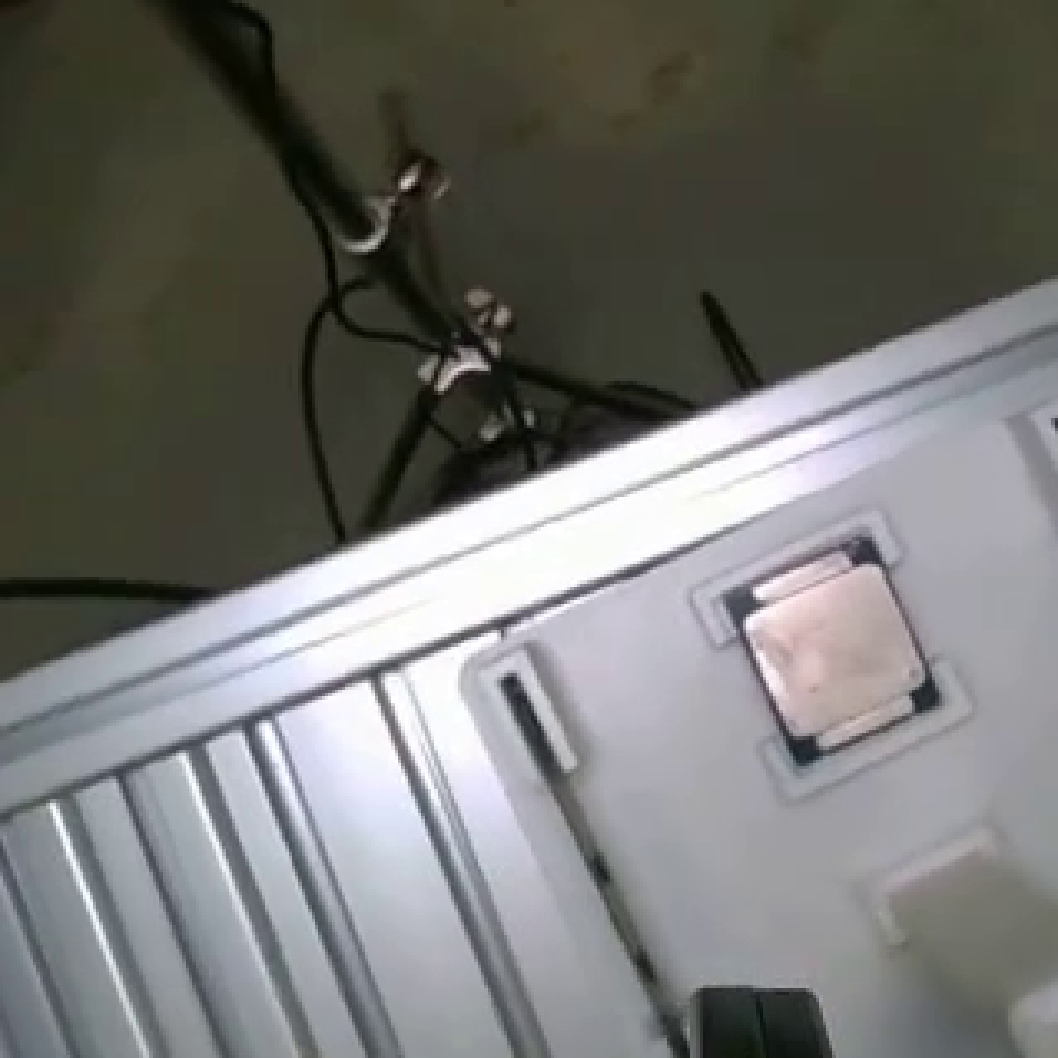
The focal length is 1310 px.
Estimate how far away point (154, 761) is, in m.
0.38
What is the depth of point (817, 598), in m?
0.36
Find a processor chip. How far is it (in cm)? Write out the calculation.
Position in the image: (837, 658)
Edges: (796, 568), (870, 735)
Apparent size = √((870 − 796)² + (735 − 568)²) = 183 px
True size ≈ 5.0 cm
Depth = focal length × true size / apparent size = 1310 × 5.0 / 183 = 35.8 cm
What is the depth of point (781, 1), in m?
1.30
